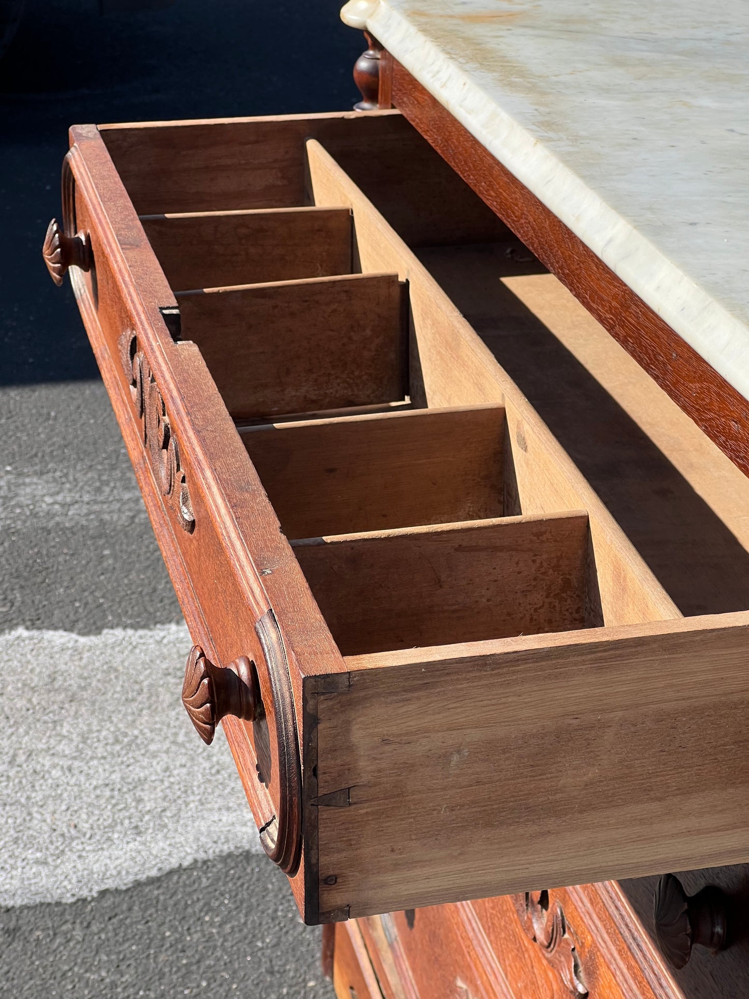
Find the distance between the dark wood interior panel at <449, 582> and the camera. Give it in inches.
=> 51.1 inches
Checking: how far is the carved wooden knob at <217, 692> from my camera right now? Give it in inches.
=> 44.9 inches
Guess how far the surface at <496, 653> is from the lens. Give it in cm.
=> 101.9 centimetres
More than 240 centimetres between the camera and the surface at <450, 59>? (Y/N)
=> N
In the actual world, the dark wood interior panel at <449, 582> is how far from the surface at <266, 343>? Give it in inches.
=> 19.3 inches
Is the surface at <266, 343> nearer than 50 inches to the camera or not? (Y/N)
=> N
